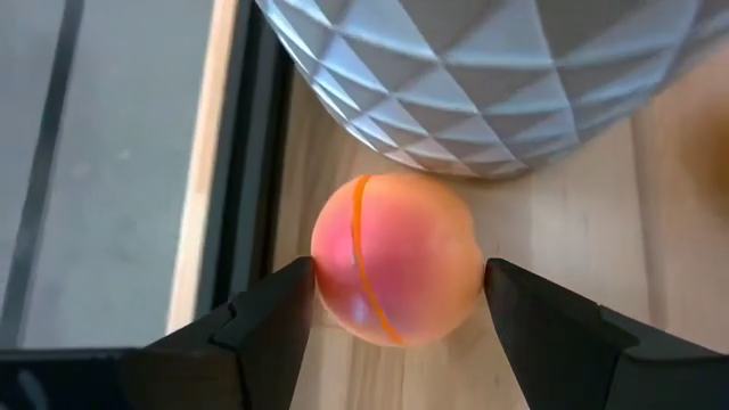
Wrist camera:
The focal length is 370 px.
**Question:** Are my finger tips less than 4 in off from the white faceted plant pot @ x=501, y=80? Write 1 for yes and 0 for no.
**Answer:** 1

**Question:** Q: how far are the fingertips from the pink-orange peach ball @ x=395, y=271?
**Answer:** Looks like 13 mm.

